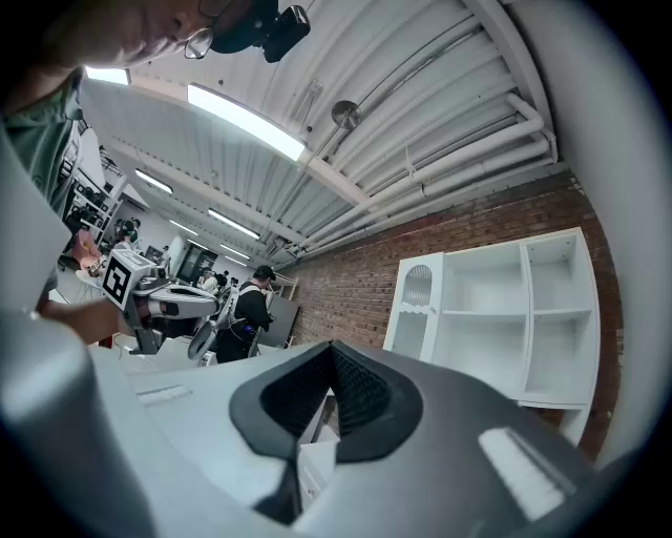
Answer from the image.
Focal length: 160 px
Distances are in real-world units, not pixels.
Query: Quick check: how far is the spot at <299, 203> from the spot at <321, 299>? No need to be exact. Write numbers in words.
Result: one hundred fifty-two centimetres
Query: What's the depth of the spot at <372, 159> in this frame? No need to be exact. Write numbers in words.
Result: one hundred thirty-four centimetres
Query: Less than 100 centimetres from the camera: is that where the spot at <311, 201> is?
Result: no
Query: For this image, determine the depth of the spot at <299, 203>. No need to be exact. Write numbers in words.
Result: two hundred thirty-seven centimetres
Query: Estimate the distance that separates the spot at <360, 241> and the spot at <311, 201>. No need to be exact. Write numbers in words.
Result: ninety-four centimetres
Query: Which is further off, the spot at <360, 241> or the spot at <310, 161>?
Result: the spot at <360, 241>
